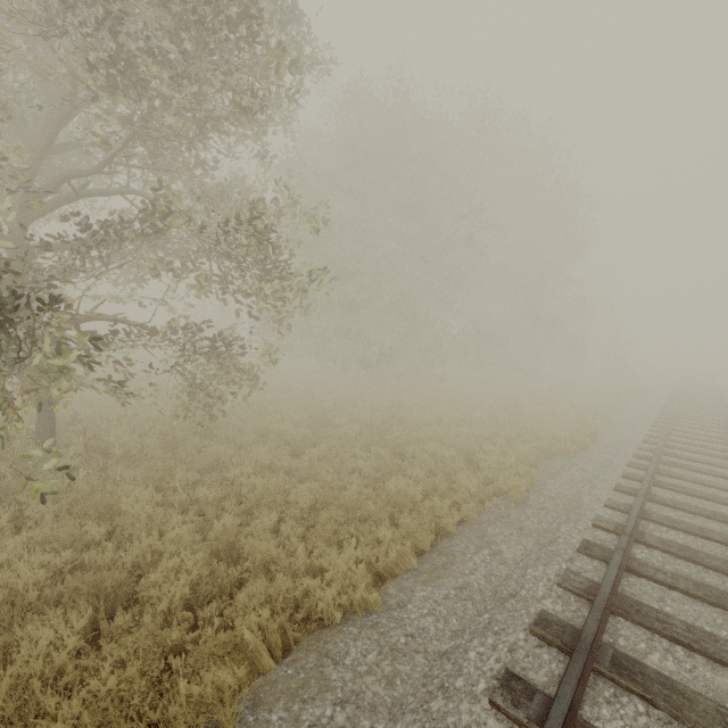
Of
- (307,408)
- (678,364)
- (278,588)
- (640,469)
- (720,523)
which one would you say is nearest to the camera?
(278,588)

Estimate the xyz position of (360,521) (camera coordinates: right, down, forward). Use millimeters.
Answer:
(-75, 2982, 6891)

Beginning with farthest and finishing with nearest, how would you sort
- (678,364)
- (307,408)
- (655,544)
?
1. (678,364)
2. (307,408)
3. (655,544)

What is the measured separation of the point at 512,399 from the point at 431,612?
16440 millimetres

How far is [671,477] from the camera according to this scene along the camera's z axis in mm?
8281

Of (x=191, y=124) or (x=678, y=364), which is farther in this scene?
(x=678, y=364)

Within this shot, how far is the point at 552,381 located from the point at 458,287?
1070cm

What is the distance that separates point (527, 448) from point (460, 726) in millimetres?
9058

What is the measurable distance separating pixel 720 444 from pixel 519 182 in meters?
18.9

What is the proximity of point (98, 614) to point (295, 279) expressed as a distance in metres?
5.74

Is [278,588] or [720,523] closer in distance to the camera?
[278,588]

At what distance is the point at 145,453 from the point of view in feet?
27.5

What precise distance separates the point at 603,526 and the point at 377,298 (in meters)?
15.1

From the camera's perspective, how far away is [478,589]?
4.52 metres

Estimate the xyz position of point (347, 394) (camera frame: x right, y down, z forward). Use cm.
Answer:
(-78, 142, 1719)

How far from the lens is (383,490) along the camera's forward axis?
25.7ft

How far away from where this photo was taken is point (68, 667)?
345 cm

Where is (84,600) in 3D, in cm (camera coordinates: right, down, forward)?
(-327, 277, 427)

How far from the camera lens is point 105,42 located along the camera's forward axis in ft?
20.9

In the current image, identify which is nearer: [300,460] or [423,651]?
[423,651]

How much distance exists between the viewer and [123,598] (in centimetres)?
452

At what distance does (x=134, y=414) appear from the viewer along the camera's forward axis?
40.3 feet

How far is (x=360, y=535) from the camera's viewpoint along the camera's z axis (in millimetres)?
6125
